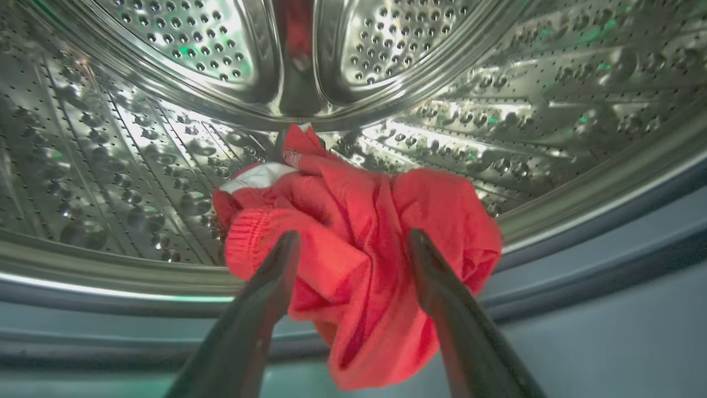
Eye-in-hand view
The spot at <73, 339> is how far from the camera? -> Close to 11.3 cm.
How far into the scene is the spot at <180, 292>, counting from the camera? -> Around 14.9 cm.
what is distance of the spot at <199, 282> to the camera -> The camera is 15.9 cm from the spot at <199, 282>.
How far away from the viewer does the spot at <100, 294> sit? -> That's 13.0 cm.
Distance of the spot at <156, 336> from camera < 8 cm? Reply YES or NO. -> NO
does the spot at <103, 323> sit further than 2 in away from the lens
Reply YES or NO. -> YES
